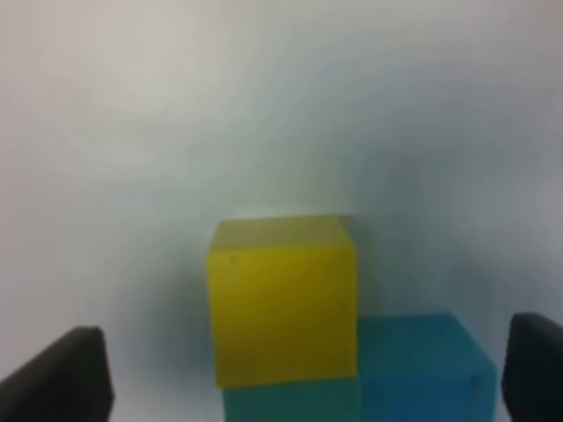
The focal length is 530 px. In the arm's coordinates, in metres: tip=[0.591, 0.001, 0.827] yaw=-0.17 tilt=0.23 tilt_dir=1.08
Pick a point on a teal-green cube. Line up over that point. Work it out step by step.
Teal-green cube: pixel (331, 400)
Going straight down, the gripper lands at: (282, 305)
Offset right in the image ≈ 0.014 m
Offset up in the image ≈ -0.029 m
Image right, in the arm's axes = (cos(yaw), sin(yaw)) = (cos(-0.17), sin(-0.17)) = (0.986, -0.169)
Image up, in the arm's axes = (-sin(yaw), cos(yaw)) = (0.169, 0.986)
Move = offset right * image right + offset up * image up = 0.014 * (0.986, -0.169) + (-0.029) * (0.169, 0.986) = (0.009, -0.031) m
Target = tip + move = (0.591, 0.001) + (0.009, -0.031) = (0.600, -0.030) m
Distance to move = sqrt(0.009^2 + (-0.031)^2) = 0.032 m
Lined up to begin with (within 0.02 m)? 0.032 >= 0.02, so no
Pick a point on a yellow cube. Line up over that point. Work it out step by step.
Yellow cube: pixel (282, 272)
Going straight down, the gripper lands at: (282, 305)
Offset right in the image ≈ -0.001 m
Offset up in the image ≈ 0.009 m
Image right, in the arm's axes = (cos(yaw), sin(yaw)) = (cos(-0.17), sin(-0.17)) = (0.986, -0.169)
Image up, in the arm's axes = (-sin(yaw), cos(yaw)) = (0.169, 0.986)
Move = offset right * image right + offset up * image up = -0.001 * (0.986, -0.169) + 0.009 * (0.169, 0.986) = (0.001, 0.009) m
Target = tip + move = (0.591, 0.001) + (0.001, 0.009) = (0.592, 0.010) m
Distance to move = sqrt(0.001^2 + 0.009^2) = 0.009 m
Lined up to begin with (within 0.02 m)? 0.009 < 0.02, so yes
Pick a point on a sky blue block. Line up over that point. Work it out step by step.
Sky blue block: pixel (425, 373)
Going straight down, the gripper lands at: (282, 305)
Offset right in the image ≈ 0.043 m
Offset up in the image ≈ -0.023 m
Image right, in the arm's axes = (cos(yaw), sin(yaw)) = (cos(-0.17), sin(-0.17)) = (0.986, -0.169)
Image up, in the arm's axes = (-sin(yaw), cos(yaw)) = (0.169, 0.986)
Move = offset right * image right + offset up * image up = 0.043 * (0.986, -0.169) + (-0.023) * (0.169, 0.986) = (0.039, -0.030) m
Target = tip + move = (0.591, 0.001) + (0.039, -0.030) = (0.630, -0.029) m
Distance to move = sqrt(0.039^2 + (-0.030)^2) = 0.049 m
Lined up to begin with (within 0.02 m)? 0.049 >= 0.02, so no
